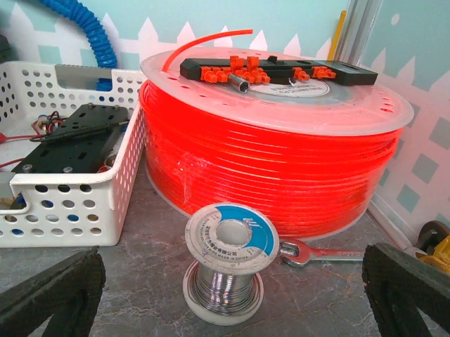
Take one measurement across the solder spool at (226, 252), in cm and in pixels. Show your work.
Real size ≈ 8.5 cm
Edges: (205, 320), (242, 206)
Size in pixels = sqrt((242 - 205)^2 + (320 - 206)^2) = 120 px
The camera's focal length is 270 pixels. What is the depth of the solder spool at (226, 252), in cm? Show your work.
Distance from the camera = focal length * real size / size in pixels = 270 * 8.5 / 120 = 19.1 cm
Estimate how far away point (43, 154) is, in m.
0.295
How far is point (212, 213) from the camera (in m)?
0.198
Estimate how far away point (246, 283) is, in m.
0.189
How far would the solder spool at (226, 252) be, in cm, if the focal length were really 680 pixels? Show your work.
Distance from the camera = focal length * real size / size in pixels = 680 * 8.5 / 120 = 48.2 cm
